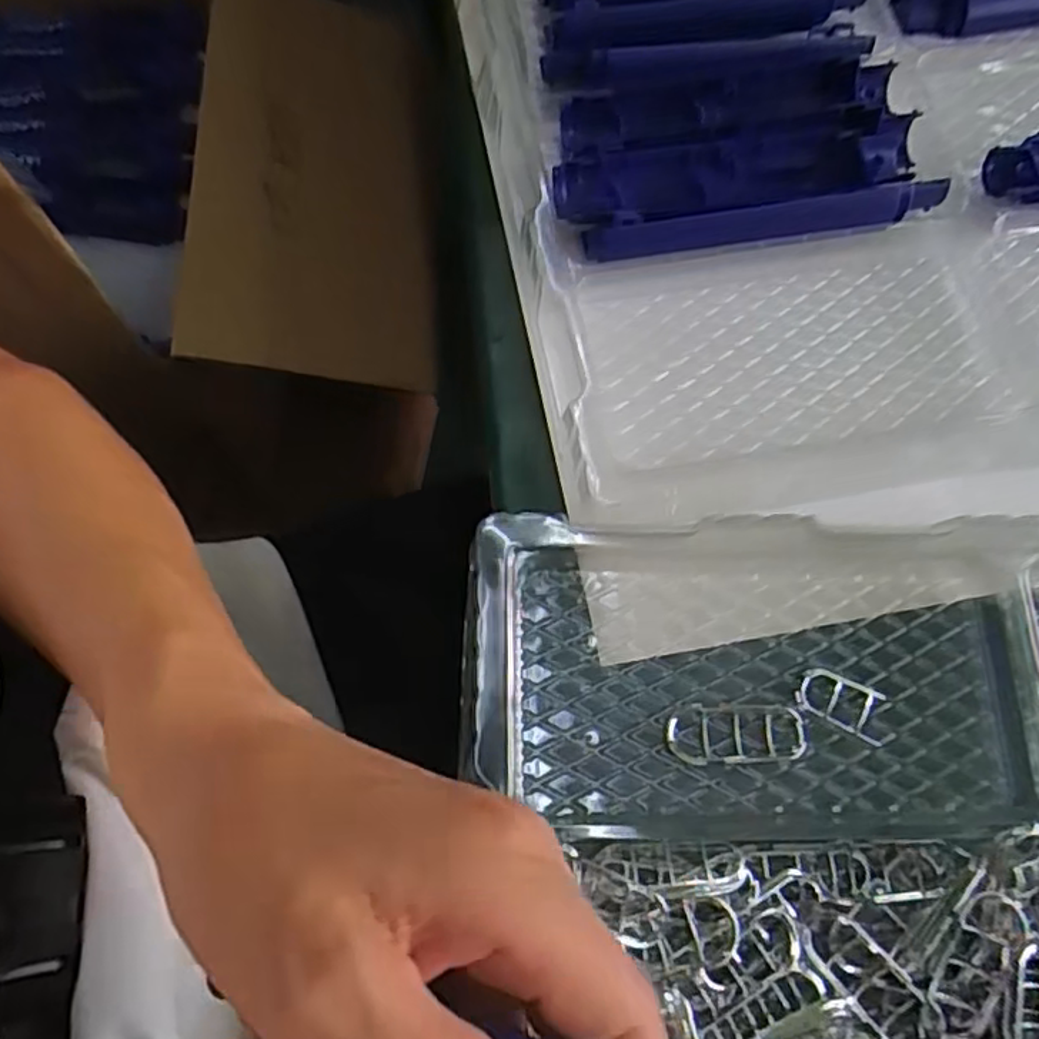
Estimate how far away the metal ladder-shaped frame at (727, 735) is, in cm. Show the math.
Opposite edges: (663, 735), (806, 735)
Real span ≈ 5.5 cm
Span in pixels = 806 − 663 = 143 px
Focal length ≈ 810 px
Distance = focal length × real span / span in pixels = 810 × 5.5 / 143 = 31.2 cm
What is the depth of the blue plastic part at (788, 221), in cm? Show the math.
Opposite edges: (582, 249), (946, 195)
Real span ≈ 17.1 cm
Span in pixels = √((946 − 582)² + (249 − 195)²) = 368 px
Distance = focal length × real span / span in pixels = 810 × 17.1 / 368 = 37.6 cm
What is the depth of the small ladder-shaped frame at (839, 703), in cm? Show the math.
Opposite edges: (794, 696), (883, 741)
Real span ≈ 3.9 cm
Span in pixels = √((883 − 794)² + (741 − 696)²) = 100 px
Distance = focal length × real span / span in pixels = 810 × 3.9 / 100 = 31.6 cm
